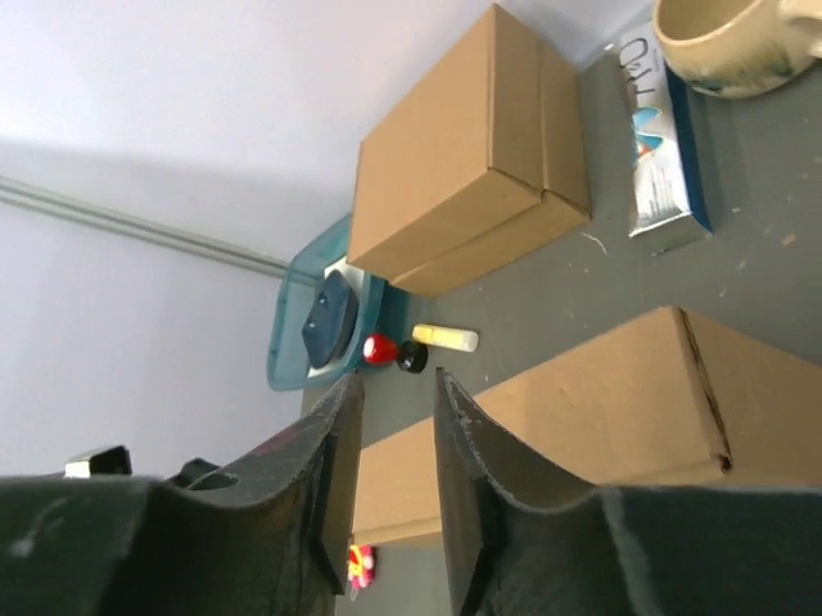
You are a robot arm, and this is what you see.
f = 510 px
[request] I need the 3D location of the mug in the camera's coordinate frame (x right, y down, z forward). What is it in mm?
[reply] (201, -165, 310)
